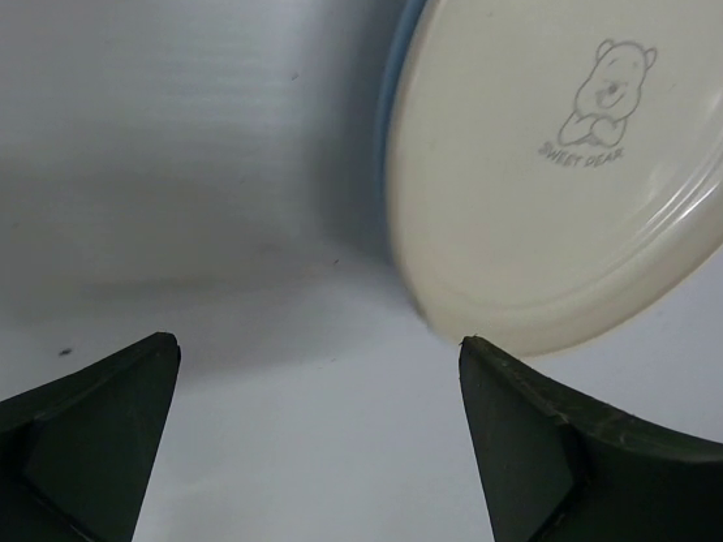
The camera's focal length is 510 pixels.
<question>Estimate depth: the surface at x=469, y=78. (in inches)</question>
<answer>6.3 in.</answer>
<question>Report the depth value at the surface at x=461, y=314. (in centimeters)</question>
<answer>19.8 cm.</answer>
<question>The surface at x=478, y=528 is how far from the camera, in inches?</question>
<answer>16.2 in.</answer>
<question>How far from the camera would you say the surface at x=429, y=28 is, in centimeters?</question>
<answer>14.3 cm.</answer>
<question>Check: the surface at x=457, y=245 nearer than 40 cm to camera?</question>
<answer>Yes.</answer>
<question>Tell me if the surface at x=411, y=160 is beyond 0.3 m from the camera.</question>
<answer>No.</answer>
